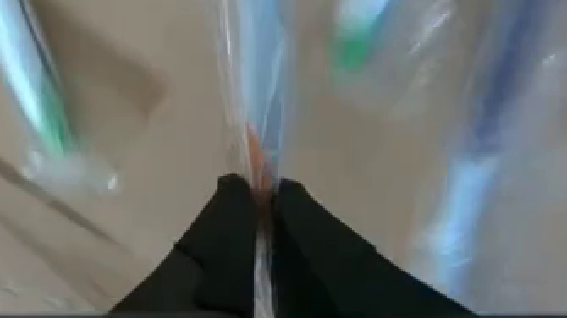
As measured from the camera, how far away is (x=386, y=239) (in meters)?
0.145

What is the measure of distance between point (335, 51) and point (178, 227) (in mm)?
61

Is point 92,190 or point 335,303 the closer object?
point 335,303

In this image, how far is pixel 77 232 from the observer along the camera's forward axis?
14.5 centimetres

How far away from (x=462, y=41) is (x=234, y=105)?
0.057 metres

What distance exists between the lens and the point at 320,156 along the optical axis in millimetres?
141

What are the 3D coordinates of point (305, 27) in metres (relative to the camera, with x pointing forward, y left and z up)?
(0.134, -0.005, 0.032)

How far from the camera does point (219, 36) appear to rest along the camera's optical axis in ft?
0.440

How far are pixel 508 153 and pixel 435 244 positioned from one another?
2.8 centimetres

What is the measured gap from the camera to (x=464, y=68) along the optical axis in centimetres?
13.6

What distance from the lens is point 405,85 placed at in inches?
5.40

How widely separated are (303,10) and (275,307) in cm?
7.2

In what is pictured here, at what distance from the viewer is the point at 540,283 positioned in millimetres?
148

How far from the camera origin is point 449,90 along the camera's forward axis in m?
0.137

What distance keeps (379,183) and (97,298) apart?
0.082 metres

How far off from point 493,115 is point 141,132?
8.7cm

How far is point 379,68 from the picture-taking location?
0.136 m

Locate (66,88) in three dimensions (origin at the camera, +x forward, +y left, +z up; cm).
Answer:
(13.7, 5.7, 1.8)

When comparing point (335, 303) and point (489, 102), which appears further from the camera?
point (489, 102)

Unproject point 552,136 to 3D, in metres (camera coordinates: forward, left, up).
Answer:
(0.140, -0.063, 0.006)

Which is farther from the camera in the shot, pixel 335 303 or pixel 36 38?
pixel 36 38
